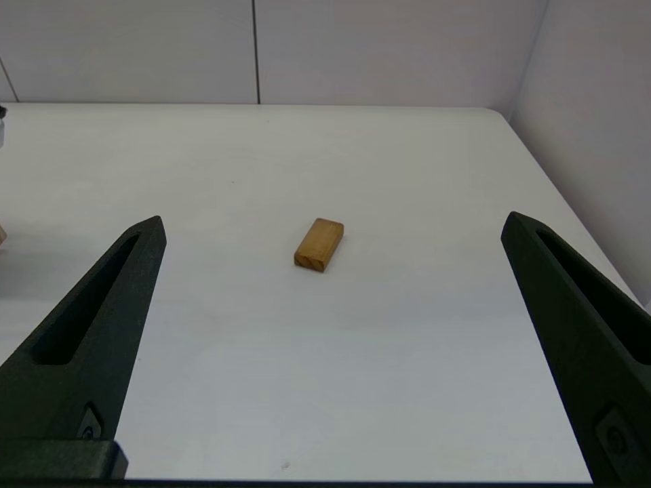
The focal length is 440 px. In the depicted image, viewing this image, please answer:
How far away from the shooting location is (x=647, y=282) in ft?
1.324

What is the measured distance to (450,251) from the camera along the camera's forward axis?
40.4 centimetres

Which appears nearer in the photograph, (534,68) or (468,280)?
(468,280)

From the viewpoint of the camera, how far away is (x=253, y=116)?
627mm

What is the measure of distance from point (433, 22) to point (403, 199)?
26.9 centimetres

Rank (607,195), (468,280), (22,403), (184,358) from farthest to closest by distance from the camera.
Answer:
(607,195), (468,280), (184,358), (22,403)

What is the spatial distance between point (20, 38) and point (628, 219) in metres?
0.758

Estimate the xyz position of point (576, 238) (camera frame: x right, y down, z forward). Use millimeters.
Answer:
(235, -5, 429)

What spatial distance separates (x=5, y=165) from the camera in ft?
1.613

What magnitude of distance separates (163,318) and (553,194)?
42.0 cm

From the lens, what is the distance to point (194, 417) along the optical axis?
10.38 inches

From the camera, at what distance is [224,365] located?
0.295m

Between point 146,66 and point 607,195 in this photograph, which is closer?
point 607,195

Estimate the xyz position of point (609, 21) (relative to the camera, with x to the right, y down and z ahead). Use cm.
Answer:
(28.8, -22.7, 46.8)

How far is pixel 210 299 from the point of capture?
1.119ft

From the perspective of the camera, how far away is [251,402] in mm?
275

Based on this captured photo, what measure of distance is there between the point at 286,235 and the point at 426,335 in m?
0.159

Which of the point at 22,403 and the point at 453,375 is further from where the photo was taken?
the point at 453,375

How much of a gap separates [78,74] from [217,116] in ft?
0.677

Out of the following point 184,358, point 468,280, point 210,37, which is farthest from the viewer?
point 210,37

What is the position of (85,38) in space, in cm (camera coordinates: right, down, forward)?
(-32.6, -28.0, 56.9)

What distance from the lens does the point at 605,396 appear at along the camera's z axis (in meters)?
0.082

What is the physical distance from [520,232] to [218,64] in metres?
0.575
